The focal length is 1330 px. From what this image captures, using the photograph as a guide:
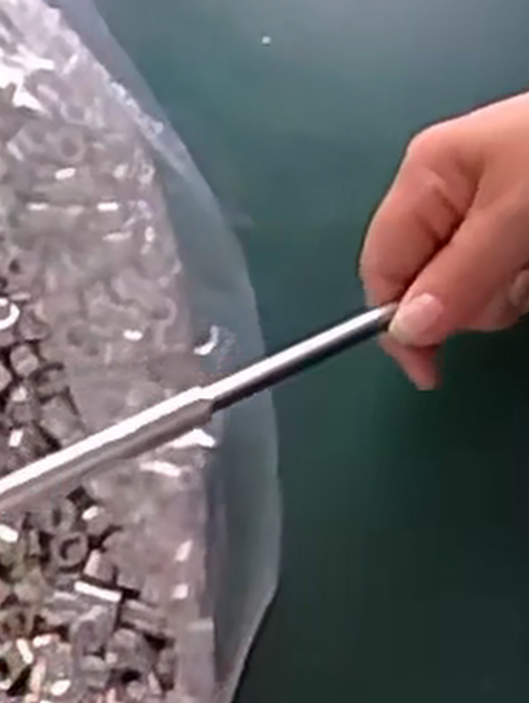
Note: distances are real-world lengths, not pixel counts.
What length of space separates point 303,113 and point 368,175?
3.8 cm

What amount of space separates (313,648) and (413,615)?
0.142 ft

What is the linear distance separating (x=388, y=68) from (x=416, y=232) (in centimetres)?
14.6

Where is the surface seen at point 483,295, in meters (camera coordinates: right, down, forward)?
(0.072, -0.018, 0.436)

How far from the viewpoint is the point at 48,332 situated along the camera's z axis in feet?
1.51

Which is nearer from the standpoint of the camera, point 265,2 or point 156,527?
point 156,527

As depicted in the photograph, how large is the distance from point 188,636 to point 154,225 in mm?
142

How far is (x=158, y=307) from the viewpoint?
0.47 metres

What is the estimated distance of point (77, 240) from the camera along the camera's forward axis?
1.522ft

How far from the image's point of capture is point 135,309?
0.46 m

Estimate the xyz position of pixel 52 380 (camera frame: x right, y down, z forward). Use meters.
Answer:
(-0.071, 0.009, 0.462)

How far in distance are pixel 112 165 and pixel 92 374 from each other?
8.1 centimetres

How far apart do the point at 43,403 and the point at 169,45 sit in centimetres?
16.9

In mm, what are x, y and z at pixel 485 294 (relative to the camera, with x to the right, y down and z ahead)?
(73, -19, 437)

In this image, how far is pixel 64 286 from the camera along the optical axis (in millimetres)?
458

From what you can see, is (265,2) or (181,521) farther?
(265,2)

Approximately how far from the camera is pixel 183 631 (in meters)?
0.43

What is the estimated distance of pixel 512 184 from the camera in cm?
42.4

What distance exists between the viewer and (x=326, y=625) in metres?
0.57

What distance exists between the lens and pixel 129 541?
44.8 cm

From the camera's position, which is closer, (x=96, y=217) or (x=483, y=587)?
(x=96, y=217)
